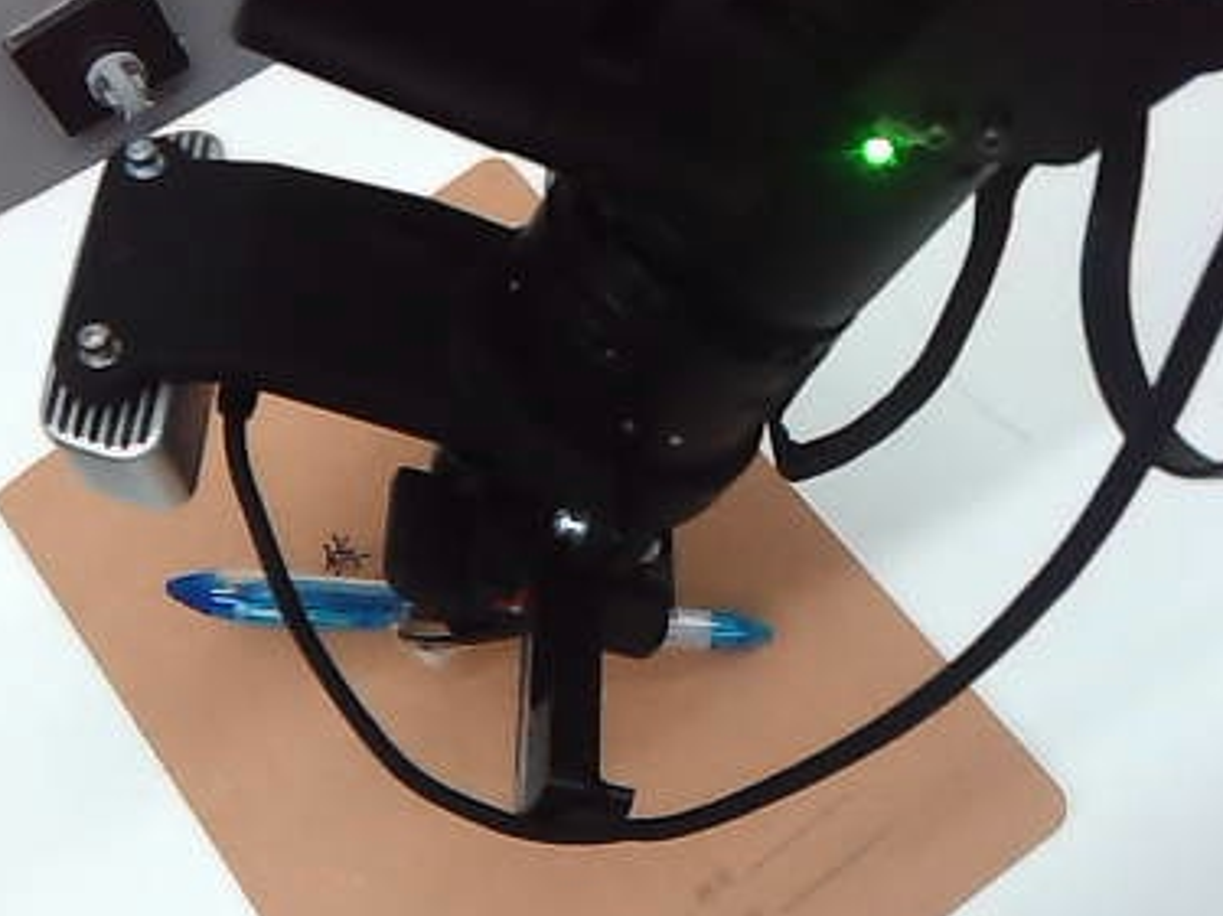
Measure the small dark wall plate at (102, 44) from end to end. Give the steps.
Physical span ≈ 8.9 cm
Opposite edges: (36, 95), (164, 18)
Span in pixels = √((164 - 36)² + (95 - 18)²) = 149 px
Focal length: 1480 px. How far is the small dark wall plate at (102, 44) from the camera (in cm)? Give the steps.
Depth = focal length × physical span / span in pixels = 1480 × 8.9 / 149 = 88.4 cm
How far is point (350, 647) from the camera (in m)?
0.401
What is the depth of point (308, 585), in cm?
38.8
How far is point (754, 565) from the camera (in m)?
0.398
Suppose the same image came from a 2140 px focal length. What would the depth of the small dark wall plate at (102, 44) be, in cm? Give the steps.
Depth = focal length × physical span / span in pixels = 2140 × 8.9 / 149 = 127.8 cm
